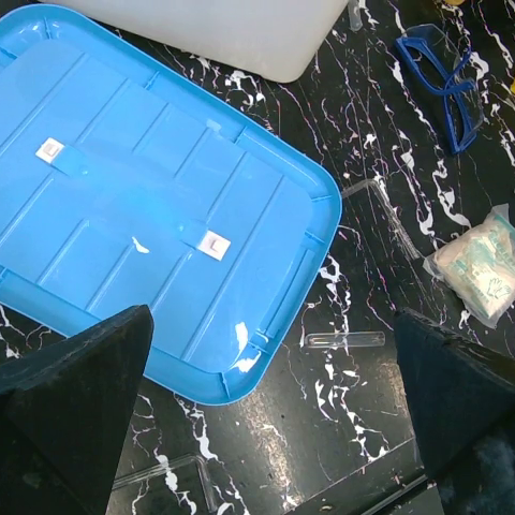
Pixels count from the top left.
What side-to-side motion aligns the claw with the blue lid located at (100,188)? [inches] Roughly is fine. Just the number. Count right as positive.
-6

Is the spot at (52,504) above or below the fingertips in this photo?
below

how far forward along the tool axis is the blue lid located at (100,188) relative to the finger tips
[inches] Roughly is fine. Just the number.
7

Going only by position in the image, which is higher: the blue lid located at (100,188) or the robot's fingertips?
the blue lid located at (100,188)

